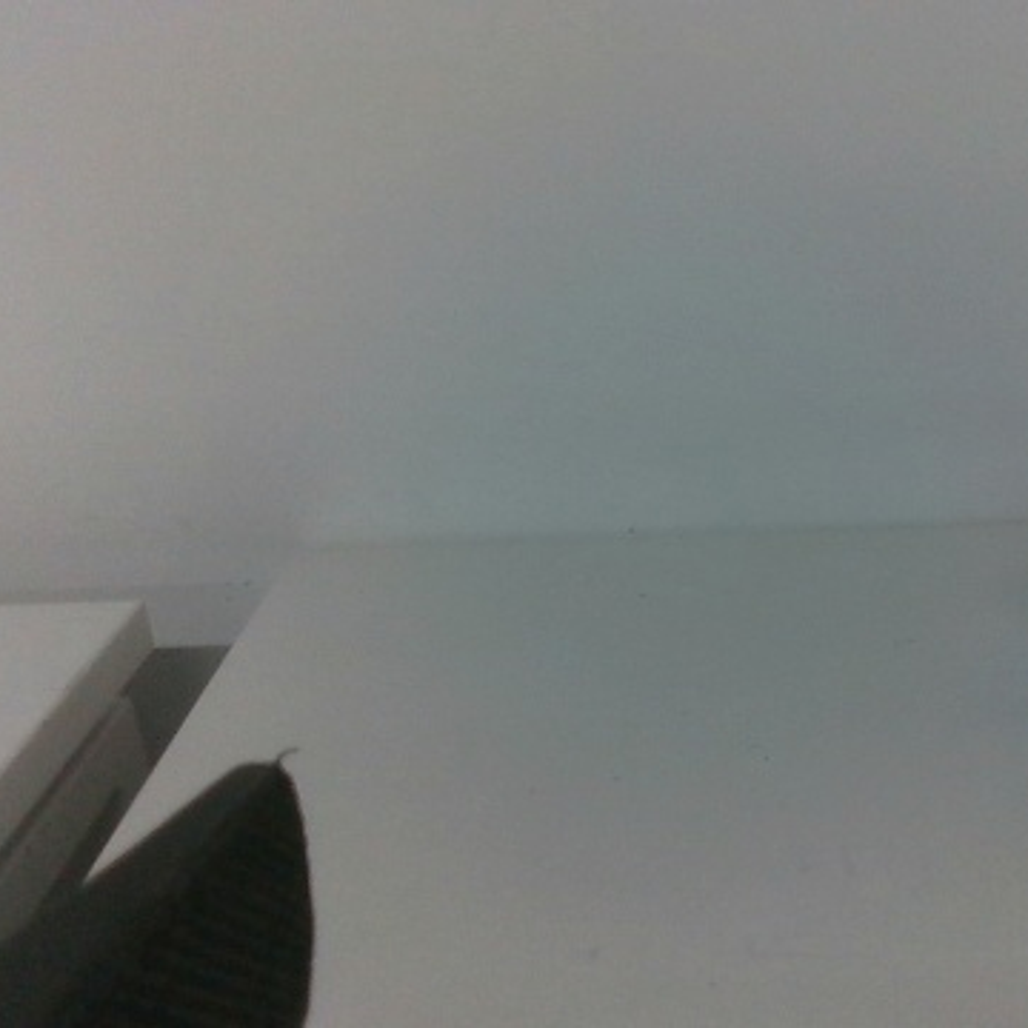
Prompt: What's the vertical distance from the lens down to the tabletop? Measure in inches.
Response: 10.6

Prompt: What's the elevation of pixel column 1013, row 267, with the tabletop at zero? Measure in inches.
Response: 5.0

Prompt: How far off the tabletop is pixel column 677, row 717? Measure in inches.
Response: 0.0

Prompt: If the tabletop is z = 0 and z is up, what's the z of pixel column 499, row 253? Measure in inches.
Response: 5.7

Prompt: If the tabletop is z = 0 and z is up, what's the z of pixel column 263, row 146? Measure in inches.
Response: 7.8

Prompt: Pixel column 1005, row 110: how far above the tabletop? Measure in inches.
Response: 7.7

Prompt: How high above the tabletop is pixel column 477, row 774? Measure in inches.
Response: 0.0

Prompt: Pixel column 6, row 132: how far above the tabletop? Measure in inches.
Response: 8.2

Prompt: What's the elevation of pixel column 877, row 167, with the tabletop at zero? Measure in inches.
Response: 6.9

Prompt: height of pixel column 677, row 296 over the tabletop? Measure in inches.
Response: 4.8

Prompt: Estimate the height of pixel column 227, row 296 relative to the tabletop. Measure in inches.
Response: 5.1

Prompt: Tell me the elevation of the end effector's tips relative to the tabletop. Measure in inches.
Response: 7.7

